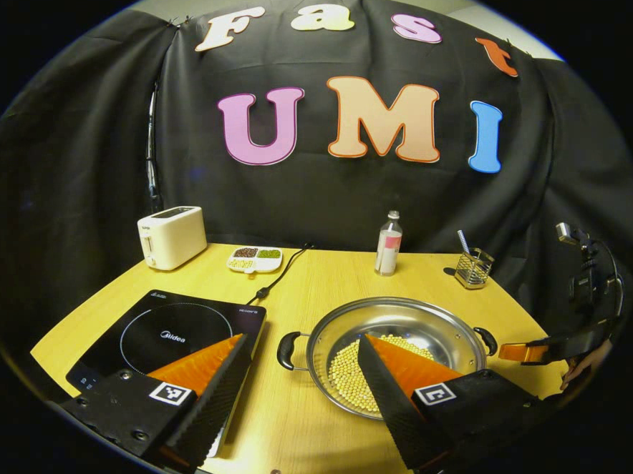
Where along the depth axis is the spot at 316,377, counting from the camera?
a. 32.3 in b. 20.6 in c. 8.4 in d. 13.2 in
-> c
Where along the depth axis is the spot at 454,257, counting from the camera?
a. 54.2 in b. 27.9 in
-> b
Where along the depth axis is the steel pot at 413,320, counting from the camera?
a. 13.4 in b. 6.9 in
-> a
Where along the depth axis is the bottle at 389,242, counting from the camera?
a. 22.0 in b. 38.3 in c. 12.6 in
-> a
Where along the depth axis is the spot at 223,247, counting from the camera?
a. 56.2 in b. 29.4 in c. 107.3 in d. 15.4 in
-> b
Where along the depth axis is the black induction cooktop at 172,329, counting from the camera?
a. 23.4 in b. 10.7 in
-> b
